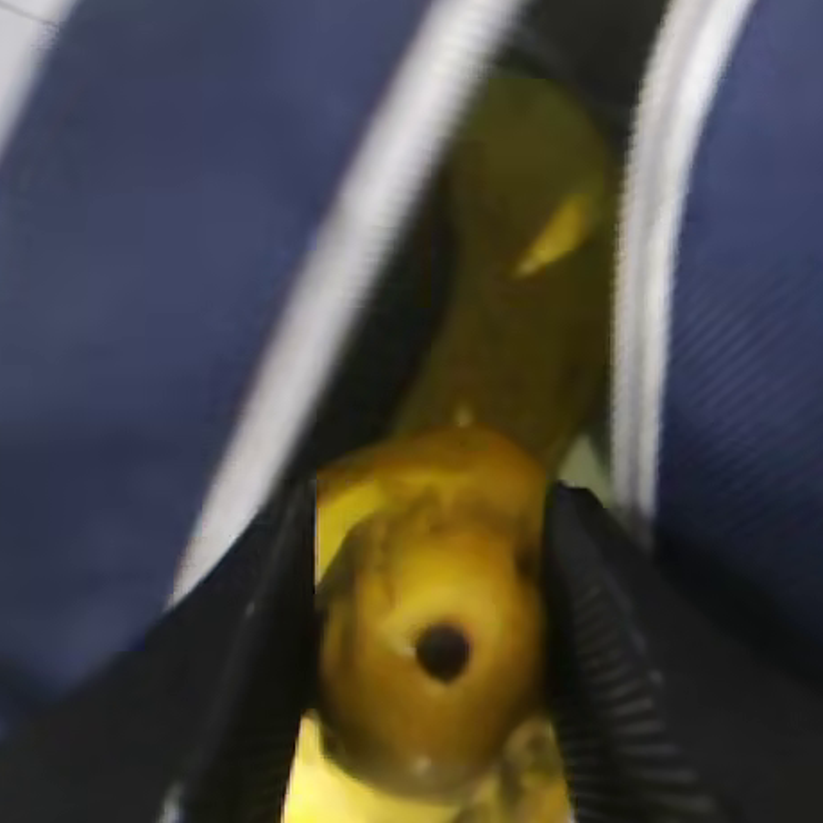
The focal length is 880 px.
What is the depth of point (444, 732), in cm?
9.1
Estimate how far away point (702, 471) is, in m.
0.10
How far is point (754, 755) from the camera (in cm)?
6.3
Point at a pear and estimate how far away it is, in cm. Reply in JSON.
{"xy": [426, 653], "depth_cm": 9.3}
